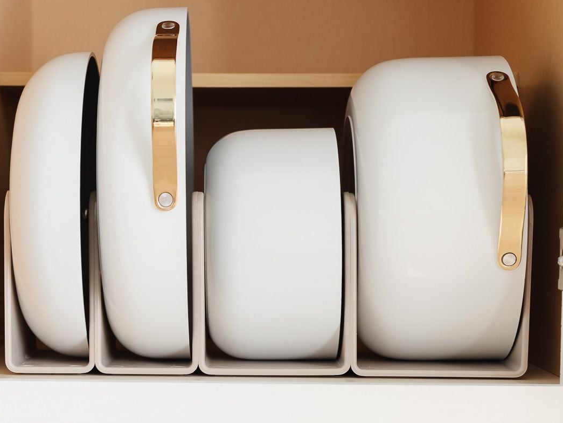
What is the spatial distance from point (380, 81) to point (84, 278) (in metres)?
0.36

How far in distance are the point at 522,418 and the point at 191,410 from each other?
0.30m

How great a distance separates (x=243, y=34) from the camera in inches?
36.7

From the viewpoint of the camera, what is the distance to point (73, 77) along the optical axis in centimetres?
55

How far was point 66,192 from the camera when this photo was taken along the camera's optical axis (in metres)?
0.52

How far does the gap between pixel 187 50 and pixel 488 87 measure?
293mm

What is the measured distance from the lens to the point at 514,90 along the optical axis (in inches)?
21.0

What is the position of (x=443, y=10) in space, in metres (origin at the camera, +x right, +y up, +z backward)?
(0.26, 0.32, -0.94)

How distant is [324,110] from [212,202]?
15.9 inches

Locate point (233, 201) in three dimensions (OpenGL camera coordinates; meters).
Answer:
(-0.05, 0.01, -0.54)

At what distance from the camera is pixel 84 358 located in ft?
1.98

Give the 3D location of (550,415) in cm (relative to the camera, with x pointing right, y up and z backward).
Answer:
(24, -18, -52)

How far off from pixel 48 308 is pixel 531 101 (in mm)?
544

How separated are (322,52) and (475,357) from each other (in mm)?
556

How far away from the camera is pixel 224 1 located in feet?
3.05

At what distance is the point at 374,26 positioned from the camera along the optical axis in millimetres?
936

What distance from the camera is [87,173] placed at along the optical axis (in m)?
0.64

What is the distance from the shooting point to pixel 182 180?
1.65ft
